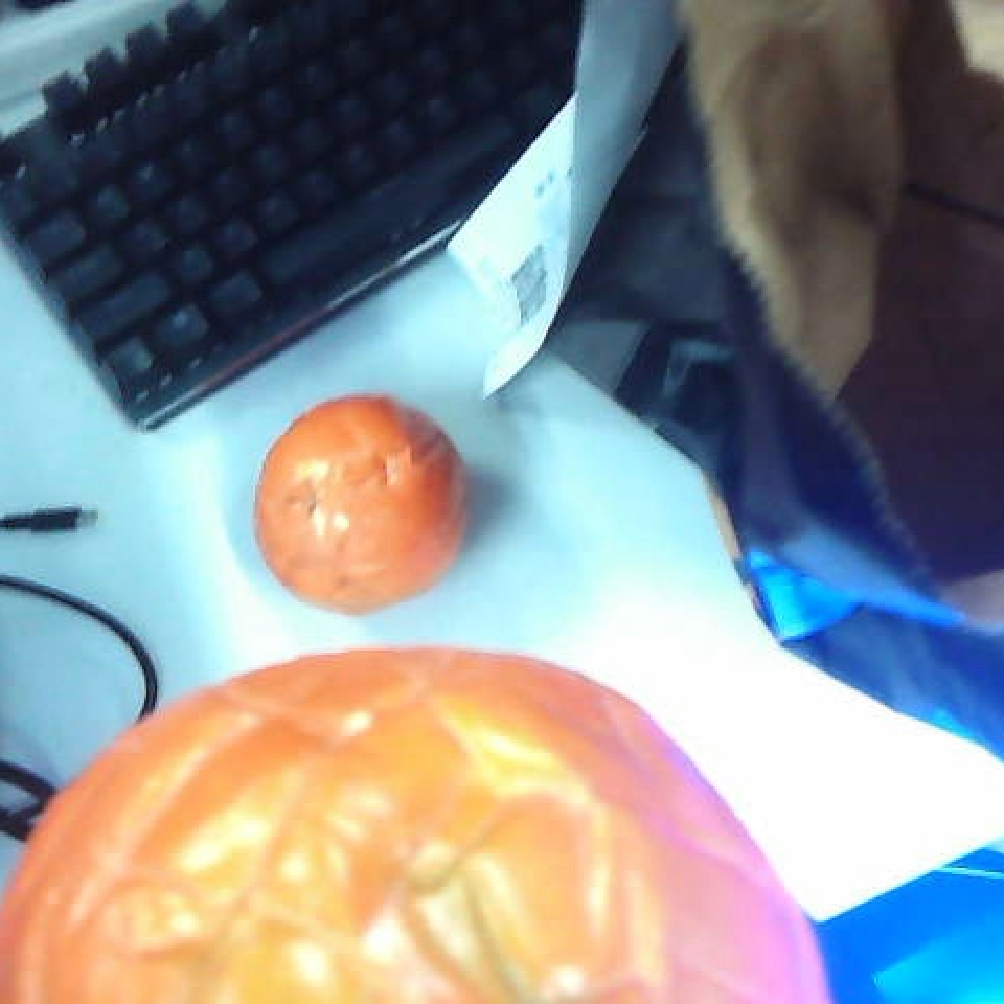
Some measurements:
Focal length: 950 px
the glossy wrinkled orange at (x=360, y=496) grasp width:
2.8 in
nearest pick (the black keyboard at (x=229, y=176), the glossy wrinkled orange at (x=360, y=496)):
The glossy wrinkled orange
